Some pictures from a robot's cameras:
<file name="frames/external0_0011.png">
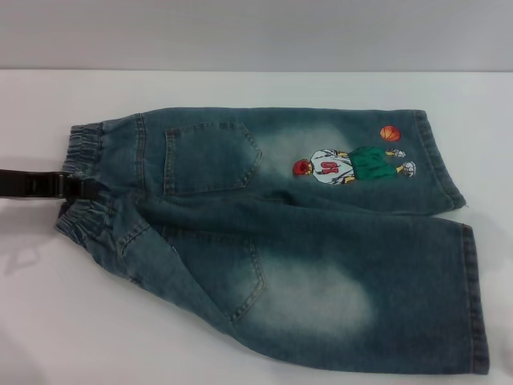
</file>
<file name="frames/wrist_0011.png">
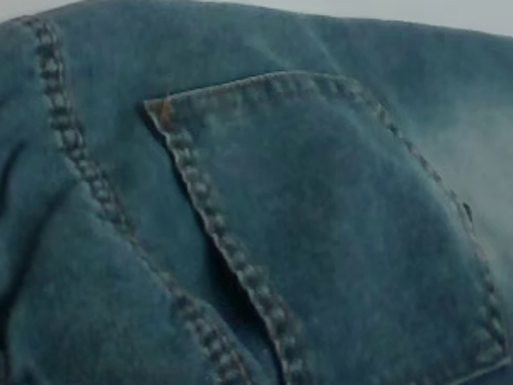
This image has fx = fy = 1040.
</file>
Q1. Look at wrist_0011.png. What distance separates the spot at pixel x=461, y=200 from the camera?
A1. 40.7 centimeters

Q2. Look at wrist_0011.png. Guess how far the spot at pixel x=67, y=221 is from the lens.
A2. 27.9 centimeters

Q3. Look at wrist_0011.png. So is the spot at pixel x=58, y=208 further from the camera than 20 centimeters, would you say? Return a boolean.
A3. true

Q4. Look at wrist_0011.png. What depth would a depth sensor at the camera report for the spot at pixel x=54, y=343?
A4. 25.5 centimeters

